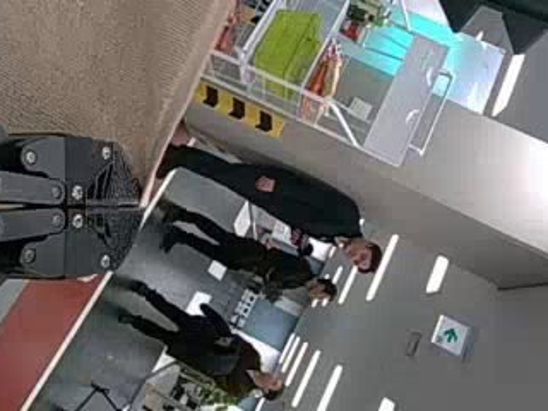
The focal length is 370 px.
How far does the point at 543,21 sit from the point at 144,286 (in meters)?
3.60

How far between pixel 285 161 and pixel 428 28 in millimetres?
1344

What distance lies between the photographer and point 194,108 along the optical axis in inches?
102.38

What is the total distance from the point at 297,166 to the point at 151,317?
2680 millimetres

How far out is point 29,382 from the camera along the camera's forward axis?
2474mm

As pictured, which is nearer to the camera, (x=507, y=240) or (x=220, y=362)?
(x=507, y=240)

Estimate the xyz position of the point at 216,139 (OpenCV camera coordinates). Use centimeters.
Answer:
(-44.9, -51.4, 289.5)

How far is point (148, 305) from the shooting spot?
412.6cm

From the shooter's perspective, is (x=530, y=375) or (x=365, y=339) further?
(x=365, y=339)

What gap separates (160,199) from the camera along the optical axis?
10.242 ft

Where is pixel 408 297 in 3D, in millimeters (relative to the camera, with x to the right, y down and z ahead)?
(1683, 1151, 4686)

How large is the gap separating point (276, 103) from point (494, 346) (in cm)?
227.1

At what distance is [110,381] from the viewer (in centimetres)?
410.7

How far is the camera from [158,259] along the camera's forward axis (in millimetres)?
3785

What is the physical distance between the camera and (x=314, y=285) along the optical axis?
10.640ft

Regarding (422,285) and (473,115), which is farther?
(422,285)

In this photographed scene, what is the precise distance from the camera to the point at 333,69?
1.59 metres

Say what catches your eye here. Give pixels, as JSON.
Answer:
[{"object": "towel", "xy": [79, 69]}]
